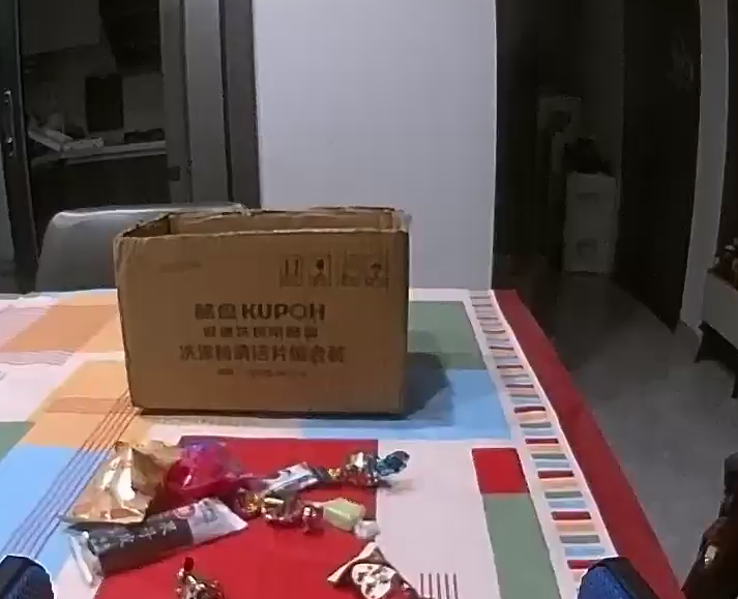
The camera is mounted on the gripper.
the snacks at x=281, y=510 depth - 0.38 metres
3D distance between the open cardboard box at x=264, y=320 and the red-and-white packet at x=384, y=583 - 0.24 metres
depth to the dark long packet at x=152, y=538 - 0.34 metres
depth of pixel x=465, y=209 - 1.62 metres
